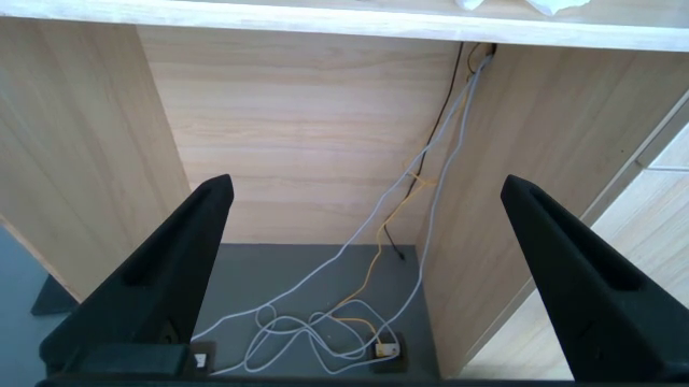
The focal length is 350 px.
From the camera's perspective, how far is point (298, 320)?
1070 mm

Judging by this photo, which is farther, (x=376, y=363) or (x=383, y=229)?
(x=383, y=229)

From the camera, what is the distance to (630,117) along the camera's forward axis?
42.4 cm

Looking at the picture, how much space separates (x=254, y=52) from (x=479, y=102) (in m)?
0.50

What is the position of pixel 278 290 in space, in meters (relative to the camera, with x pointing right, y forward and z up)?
(-0.208, 1.124, -0.252)

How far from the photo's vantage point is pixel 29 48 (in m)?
0.48

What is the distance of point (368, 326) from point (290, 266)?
31.2 cm

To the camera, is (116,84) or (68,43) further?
(116,84)

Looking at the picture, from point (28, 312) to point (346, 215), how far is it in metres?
0.96

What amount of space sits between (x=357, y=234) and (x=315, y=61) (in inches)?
23.76

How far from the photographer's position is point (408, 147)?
96.0 centimetres

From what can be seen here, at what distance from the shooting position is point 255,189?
1048mm

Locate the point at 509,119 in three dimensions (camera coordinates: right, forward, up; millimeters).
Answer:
(304, 673, 167)

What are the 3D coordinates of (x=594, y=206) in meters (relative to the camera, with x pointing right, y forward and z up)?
(0.326, 0.477, 0.004)

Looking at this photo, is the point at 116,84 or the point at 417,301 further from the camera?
the point at 417,301

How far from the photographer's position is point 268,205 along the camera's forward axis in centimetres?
109.8

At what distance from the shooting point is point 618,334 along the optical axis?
8.0 cm

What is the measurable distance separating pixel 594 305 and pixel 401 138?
87.8cm

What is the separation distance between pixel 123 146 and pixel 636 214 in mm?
836

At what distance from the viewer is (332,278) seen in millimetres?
1160

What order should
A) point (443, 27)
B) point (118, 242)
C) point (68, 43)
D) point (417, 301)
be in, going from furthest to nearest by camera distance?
1. point (417, 301)
2. point (118, 242)
3. point (68, 43)
4. point (443, 27)

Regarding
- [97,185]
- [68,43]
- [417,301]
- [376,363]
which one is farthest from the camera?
[417,301]

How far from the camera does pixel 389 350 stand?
1036 millimetres
